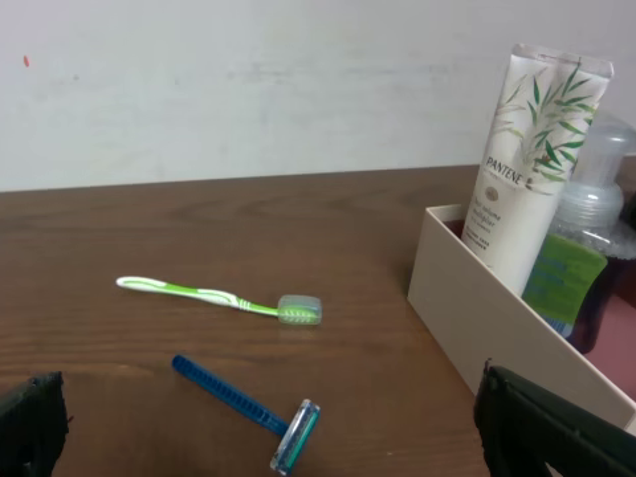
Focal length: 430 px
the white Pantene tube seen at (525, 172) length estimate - 12.7cm.
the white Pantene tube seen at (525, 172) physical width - 5.1cm.
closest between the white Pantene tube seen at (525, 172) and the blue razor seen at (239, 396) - The white Pantene tube.
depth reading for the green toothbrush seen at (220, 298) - 37.4cm.
